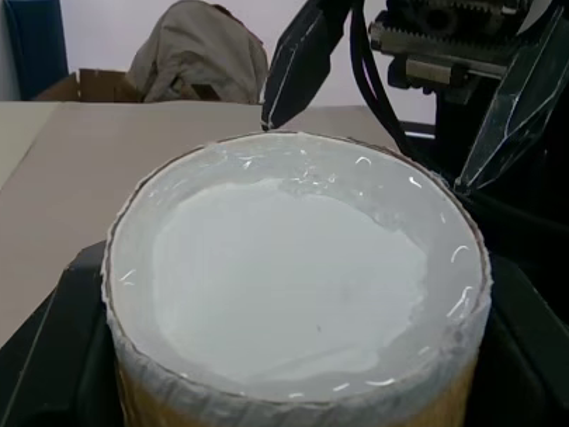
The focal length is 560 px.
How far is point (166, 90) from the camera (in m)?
1.130
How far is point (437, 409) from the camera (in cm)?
6.3
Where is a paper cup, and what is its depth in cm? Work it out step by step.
Location: (299, 283)
Endpoints: (114, 339), (481, 339)
Size in the image = 481 - 114 = 367 px
Actual size: about 4.3 cm
Distance = focal length * actual size / size in the image = 560 * 4.3 / 367 = 6.6 cm
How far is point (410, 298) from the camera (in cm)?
6.7
